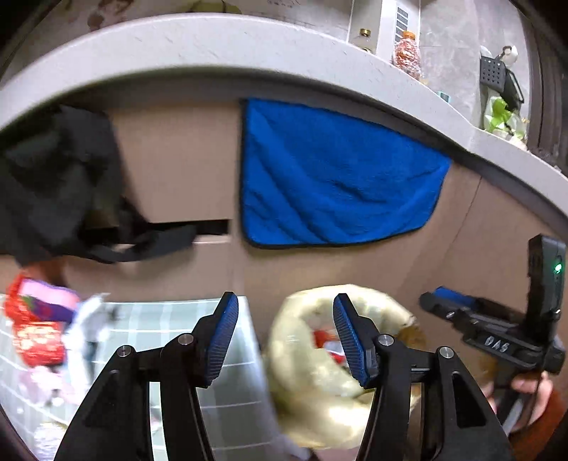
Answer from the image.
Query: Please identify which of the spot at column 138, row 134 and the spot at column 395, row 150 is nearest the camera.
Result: the spot at column 138, row 134
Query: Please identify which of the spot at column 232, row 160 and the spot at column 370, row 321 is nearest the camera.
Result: the spot at column 370, row 321
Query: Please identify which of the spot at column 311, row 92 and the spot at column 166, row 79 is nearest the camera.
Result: the spot at column 166, row 79
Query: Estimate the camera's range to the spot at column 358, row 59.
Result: 0.153 metres
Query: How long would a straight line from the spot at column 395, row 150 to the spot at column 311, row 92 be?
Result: 0.138 metres
